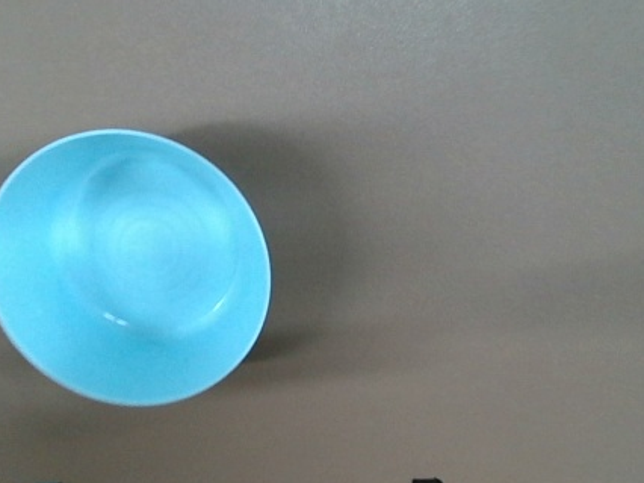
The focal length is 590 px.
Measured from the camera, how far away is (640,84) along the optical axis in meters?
0.278

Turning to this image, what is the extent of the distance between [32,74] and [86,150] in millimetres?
49

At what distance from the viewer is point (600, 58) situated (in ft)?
0.902

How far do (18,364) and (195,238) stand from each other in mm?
123

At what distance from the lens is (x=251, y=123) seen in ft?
0.903

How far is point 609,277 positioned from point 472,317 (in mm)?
70

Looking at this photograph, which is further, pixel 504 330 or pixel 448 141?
pixel 504 330

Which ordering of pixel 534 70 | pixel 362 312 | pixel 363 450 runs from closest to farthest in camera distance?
pixel 534 70
pixel 362 312
pixel 363 450

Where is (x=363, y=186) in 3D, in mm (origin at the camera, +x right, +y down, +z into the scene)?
(19, -26, 286)

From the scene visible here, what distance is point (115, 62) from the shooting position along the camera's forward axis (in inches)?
10.44

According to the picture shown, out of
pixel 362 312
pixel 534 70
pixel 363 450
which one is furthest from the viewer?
pixel 363 450

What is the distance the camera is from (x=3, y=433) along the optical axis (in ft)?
1.025

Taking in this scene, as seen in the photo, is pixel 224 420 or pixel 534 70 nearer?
pixel 534 70

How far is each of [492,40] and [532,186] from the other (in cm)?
7.0

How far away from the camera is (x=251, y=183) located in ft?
0.931

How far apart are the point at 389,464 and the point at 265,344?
101 millimetres

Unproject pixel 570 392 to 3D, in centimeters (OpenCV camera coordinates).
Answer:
(13.3, 8.2, 31.9)

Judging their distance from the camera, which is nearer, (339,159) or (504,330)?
(339,159)

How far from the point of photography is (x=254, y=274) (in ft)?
0.904

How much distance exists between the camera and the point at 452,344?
309 millimetres

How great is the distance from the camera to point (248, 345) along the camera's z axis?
257mm

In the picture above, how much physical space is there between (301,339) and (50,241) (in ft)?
0.444

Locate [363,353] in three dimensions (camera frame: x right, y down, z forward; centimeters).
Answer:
(2.2, 5.9, 30.8)
